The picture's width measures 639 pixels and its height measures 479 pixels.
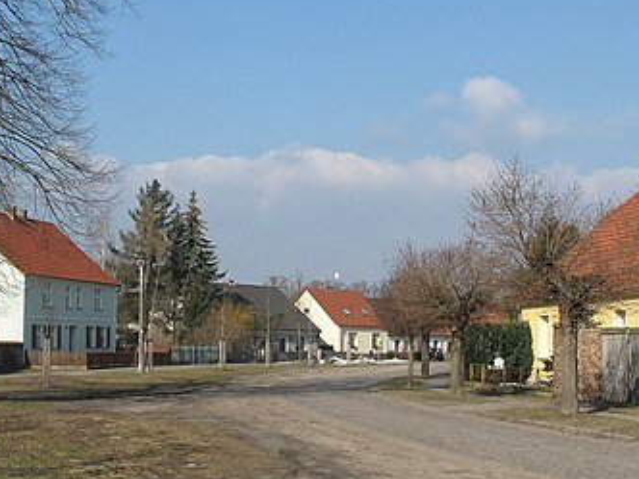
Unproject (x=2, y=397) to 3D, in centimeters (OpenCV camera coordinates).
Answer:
(-878, 438, 3425)

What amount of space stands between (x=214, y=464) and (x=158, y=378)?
125ft

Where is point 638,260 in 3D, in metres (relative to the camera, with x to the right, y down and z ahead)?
(9.72, 0.65, 37.81)

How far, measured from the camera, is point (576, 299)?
97.9 ft

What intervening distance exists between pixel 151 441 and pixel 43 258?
51.4 m

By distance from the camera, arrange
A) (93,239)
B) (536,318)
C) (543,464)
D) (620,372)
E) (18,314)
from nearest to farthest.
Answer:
(543,464)
(93,239)
(620,372)
(536,318)
(18,314)

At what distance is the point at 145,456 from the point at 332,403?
18645 mm

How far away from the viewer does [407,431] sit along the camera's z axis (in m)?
25.1

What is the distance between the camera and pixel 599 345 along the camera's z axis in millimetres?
36136

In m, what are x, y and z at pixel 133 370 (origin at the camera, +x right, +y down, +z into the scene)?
(-9.98, 7.05, 66.42)

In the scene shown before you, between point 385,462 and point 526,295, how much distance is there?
48.1 feet

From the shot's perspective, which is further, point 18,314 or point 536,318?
point 18,314

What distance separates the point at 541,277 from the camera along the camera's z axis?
30.5 m

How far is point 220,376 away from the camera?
6004 centimetres

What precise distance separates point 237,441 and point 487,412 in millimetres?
12258

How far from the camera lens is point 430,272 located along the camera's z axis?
143ft

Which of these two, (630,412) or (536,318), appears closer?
(630,412)

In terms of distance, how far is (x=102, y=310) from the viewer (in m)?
77.3

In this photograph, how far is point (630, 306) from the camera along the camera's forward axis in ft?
129

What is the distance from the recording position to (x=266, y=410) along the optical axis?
31.5m

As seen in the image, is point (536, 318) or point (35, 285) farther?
point (35, 285)

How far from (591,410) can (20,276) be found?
1621 inches

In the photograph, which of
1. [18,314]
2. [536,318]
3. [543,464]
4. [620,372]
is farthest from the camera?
[18,314]
